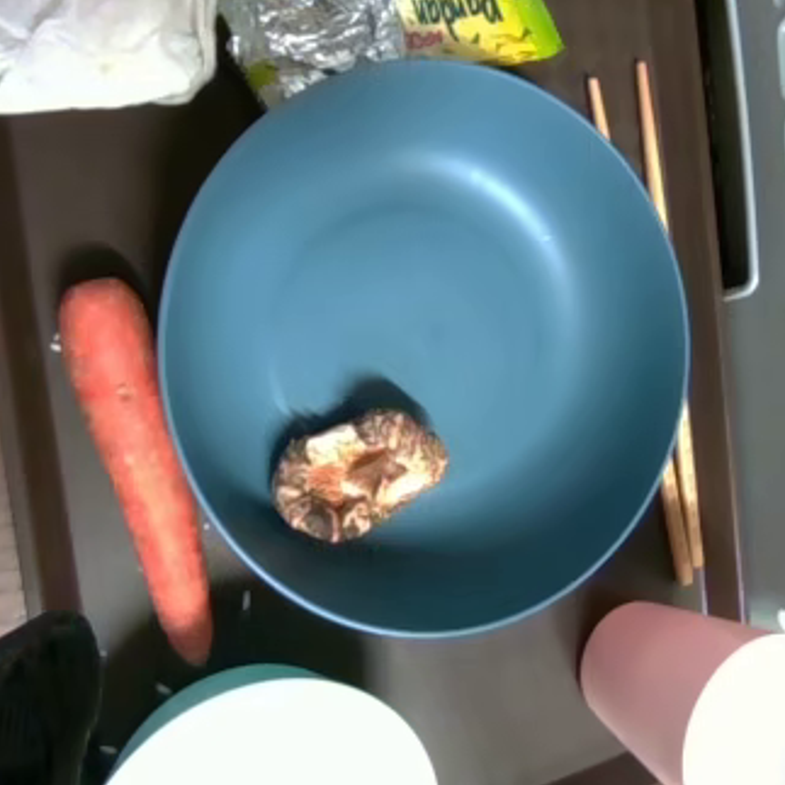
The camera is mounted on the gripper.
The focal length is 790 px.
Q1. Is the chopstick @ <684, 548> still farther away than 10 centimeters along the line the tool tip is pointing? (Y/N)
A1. Y.

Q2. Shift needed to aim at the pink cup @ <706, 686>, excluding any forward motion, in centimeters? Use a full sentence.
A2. The horizontal and vertical correction to target the pink cup @ <706, 686> is 8.6 centimeters right and 15.3 centimeters down.

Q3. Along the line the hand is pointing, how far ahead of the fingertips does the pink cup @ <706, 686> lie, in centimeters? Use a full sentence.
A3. The along-axis distance from the fingertips to the pink cup @ <706, 686> works out to 13.1 centimeters.

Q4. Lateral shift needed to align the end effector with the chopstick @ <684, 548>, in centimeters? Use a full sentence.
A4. Lining my fingers up with the chopstick @ <684, 548> takes a sideways move of 10.4 centimeters right.

